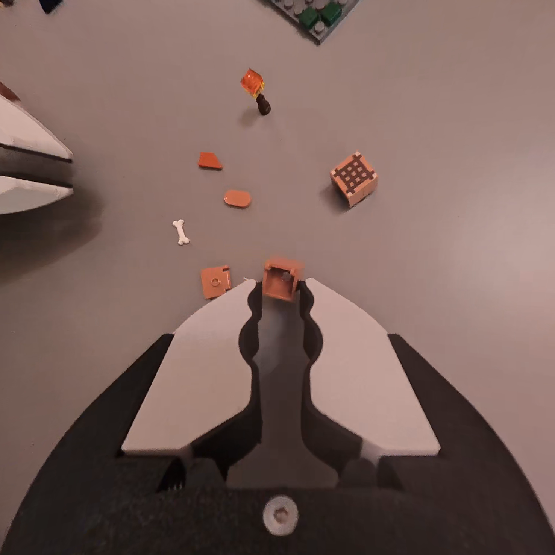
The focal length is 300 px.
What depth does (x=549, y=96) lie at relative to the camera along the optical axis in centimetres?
13.7

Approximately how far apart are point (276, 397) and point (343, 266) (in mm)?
77

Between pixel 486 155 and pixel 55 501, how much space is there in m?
0.187

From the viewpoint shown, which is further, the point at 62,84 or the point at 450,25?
the point at 62,84

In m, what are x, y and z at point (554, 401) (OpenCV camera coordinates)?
(0.116, 0.053, 0.121)

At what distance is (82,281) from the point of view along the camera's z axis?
20.0cm

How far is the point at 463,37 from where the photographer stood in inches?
5.91

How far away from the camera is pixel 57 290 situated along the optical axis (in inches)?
8.09

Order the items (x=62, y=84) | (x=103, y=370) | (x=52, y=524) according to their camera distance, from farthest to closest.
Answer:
(x=62, y=84)
(x=103, y=370)
(x=52, y=524)

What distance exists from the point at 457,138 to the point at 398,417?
13.6cm

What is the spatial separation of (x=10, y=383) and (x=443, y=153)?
0.303 metres

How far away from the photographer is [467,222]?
0.459ft

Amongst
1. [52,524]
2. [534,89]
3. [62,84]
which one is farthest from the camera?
[62,84]

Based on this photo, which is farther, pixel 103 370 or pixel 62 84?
pixel 62 84

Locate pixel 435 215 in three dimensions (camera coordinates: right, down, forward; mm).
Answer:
(74, -28, 144)

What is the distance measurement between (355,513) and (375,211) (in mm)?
132

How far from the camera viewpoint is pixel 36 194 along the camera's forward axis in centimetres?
15.1

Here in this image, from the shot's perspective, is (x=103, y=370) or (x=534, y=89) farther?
(x=103, y=370)

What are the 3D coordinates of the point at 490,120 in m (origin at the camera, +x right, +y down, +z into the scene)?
(0.096, -0.070, 0.142)

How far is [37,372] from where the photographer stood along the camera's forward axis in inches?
8.00

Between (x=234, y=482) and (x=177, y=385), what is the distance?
11.7cm

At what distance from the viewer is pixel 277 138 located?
0.172 metres

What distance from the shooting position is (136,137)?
19.9 cm
